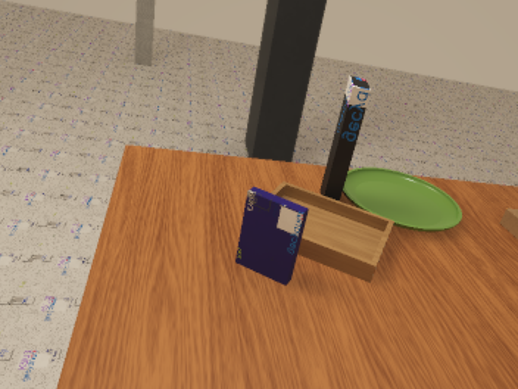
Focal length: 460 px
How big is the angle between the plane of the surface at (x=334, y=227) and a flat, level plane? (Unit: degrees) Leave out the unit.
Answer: 0
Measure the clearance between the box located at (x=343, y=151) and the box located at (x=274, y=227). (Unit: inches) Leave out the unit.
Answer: 6.0
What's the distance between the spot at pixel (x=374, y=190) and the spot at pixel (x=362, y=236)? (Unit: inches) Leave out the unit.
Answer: 5.3
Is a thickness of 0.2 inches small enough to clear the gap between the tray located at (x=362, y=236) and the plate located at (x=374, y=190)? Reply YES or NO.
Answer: YES
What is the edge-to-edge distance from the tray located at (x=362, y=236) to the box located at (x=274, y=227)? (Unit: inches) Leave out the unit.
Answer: 1.5
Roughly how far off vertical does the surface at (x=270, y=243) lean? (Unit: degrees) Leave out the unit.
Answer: 0
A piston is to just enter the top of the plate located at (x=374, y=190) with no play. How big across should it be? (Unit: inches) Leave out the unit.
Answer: 6.0
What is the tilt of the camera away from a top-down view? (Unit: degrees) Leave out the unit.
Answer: 62
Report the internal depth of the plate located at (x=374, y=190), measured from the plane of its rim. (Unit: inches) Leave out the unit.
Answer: 0.4
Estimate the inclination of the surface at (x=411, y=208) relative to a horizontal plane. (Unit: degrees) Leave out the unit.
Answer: 0
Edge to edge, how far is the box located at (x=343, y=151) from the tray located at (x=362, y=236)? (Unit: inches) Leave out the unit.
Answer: 0.3
